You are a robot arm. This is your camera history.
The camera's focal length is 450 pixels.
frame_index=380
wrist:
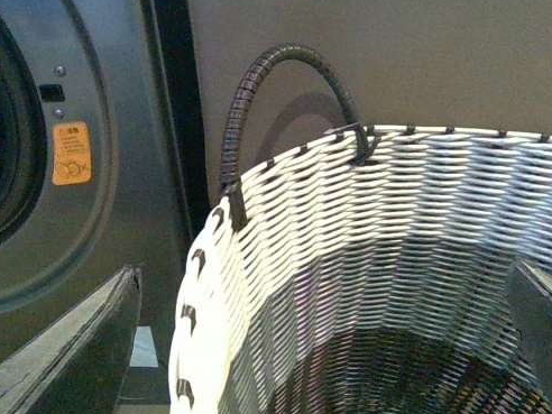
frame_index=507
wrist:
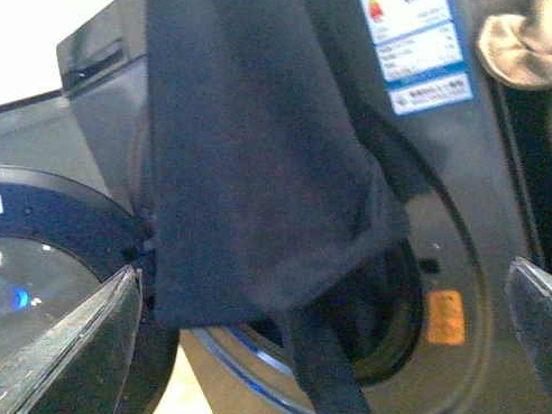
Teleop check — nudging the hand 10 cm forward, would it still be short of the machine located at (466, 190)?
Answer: yes
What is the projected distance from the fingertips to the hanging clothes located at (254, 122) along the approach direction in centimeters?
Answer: 19.6 cm
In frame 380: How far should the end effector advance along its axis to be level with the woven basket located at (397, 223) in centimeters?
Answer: 25.4 cm
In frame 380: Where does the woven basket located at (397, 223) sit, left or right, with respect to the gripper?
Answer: right
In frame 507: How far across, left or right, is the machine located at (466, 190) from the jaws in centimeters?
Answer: 14.1 cm to the right
